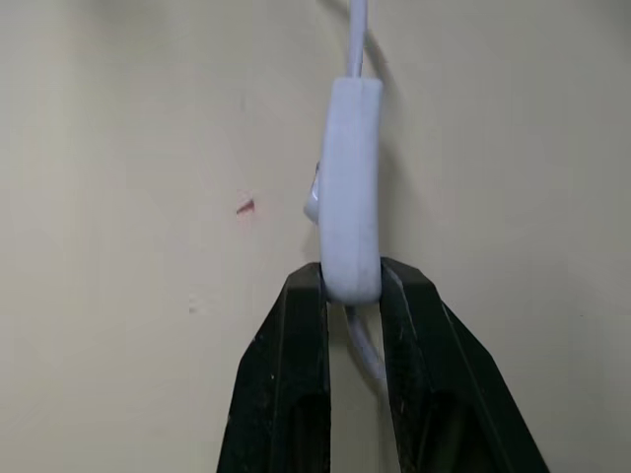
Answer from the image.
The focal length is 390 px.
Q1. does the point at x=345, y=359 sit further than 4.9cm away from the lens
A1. Yes

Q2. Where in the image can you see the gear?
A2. Gear not visible

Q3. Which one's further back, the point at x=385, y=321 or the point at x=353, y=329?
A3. point at x=353, y=329

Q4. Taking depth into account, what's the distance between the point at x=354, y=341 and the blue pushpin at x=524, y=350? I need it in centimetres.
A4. Not in this picture

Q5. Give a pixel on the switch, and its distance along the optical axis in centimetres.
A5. x=350, y=181, 9.1cm

